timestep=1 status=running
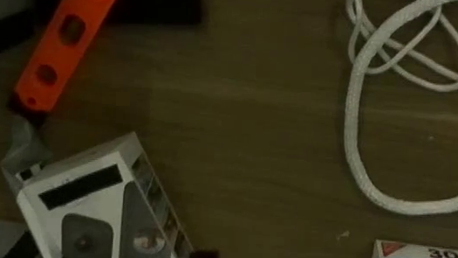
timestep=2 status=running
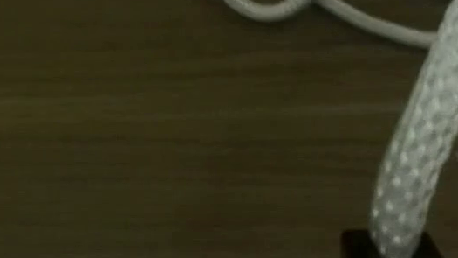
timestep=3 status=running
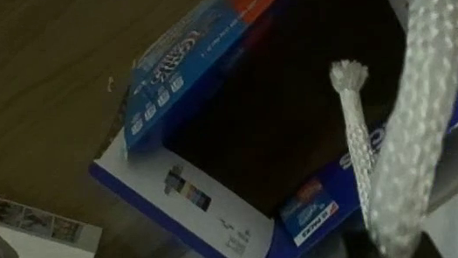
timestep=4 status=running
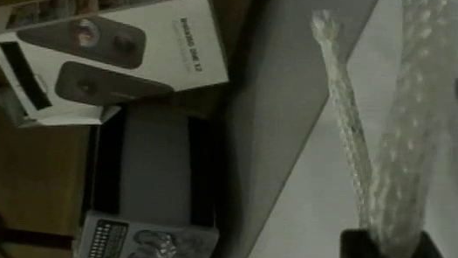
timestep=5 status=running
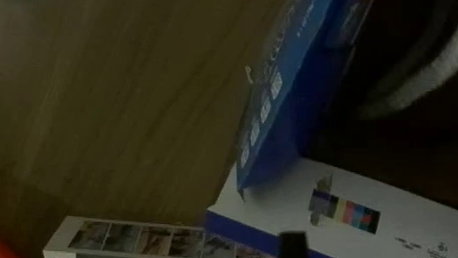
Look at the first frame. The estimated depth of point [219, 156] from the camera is 68cm.
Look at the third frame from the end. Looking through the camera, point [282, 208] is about 55cm away.
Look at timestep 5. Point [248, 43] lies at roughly 54cm from the camera.
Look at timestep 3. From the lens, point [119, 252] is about 74cm away.
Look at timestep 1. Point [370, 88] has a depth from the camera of 64cm.
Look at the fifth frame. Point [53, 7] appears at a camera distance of 56cm.
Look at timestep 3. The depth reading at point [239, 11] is 45cm.
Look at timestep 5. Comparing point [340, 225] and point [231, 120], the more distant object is point [231, 120].
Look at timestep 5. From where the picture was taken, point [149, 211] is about 64cm away.
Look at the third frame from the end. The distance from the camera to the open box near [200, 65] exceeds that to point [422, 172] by 29cm.
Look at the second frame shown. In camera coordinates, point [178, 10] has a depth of 27cm.
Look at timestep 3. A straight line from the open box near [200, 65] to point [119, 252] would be 37cm long.
